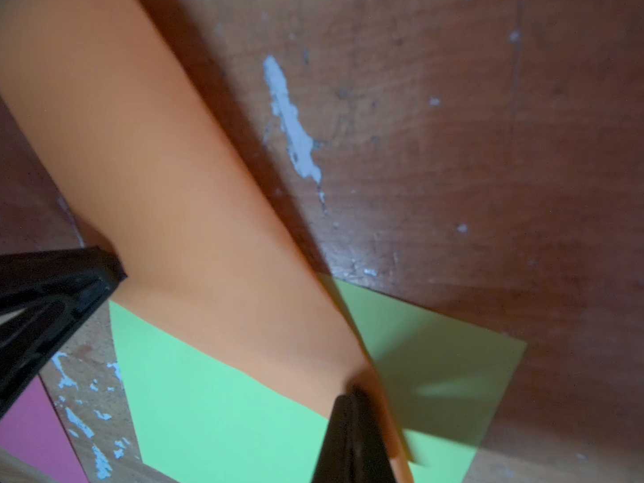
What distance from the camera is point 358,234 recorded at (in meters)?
0.077

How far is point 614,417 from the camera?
0.064 meters

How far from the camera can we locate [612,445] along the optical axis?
0.067 metres

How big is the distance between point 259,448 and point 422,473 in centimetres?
6.8

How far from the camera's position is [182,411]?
143 millimetres

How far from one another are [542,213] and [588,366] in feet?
0.120

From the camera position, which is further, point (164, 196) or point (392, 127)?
point (164, 196)

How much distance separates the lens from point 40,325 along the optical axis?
4.38 inches

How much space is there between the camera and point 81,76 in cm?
9.5

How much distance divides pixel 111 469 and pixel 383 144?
0.836 feet

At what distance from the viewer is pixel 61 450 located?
226 millimetres

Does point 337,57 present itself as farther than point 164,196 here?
No

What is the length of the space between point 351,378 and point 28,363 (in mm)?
112

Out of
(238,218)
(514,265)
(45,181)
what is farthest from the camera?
(45,181)

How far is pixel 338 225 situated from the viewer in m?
0.078

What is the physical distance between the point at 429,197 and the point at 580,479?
0.083 m

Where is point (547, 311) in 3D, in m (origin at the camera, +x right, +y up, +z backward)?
(0.052, -0.015, -0.063)

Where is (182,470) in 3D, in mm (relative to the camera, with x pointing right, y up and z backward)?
(-72, -112, -165)

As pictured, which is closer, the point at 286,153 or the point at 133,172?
the point at 286,153

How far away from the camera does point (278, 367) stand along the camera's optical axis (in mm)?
105

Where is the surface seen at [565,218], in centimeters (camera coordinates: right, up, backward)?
(5.0, 0.4, -5.6)

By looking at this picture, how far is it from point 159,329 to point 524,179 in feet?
0.442

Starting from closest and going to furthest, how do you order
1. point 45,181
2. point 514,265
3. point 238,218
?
point 514,265 → point 238,218 → point 45,181
